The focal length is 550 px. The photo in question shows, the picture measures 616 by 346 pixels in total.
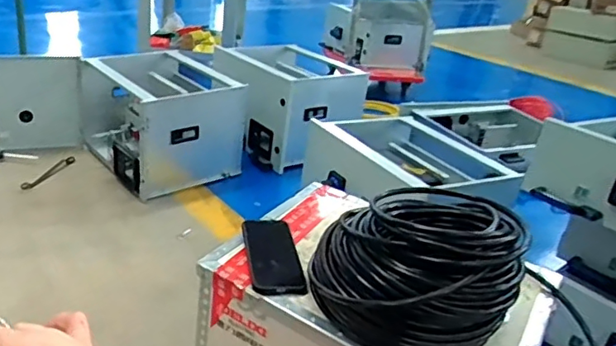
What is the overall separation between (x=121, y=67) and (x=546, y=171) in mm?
1480

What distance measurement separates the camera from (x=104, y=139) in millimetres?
2077

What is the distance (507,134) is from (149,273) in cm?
174.9

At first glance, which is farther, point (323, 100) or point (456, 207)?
point (323, 100)

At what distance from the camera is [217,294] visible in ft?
2.734

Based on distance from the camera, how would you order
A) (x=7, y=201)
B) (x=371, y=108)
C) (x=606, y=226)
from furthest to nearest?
(x=371, y=108) → (x=7, y=201) → (x=606, y=226)

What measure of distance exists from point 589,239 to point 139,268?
1.166m

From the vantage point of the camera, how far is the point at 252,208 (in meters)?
1.924

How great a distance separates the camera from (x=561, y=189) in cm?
147.0

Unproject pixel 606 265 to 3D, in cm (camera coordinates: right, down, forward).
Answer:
(70.8, 21.8, 147.0)

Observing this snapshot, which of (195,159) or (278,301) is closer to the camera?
(278,301)

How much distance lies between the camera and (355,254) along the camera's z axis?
746mm

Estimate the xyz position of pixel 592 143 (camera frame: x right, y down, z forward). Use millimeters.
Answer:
(617, -70, 1317)

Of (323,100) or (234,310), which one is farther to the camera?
(323,100)

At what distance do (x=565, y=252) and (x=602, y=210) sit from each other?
0.222 m

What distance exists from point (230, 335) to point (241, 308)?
0.058 metres

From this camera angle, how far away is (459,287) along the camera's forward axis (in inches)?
27.31

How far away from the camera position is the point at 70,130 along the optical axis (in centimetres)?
213.0

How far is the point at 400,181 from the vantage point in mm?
1637

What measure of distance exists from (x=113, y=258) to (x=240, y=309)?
3.112 ft

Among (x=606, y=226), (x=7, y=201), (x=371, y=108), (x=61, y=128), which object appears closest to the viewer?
(x=606, y=226)

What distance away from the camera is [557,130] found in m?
1.365

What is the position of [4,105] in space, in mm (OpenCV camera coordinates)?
(-1189, -262, 2026)
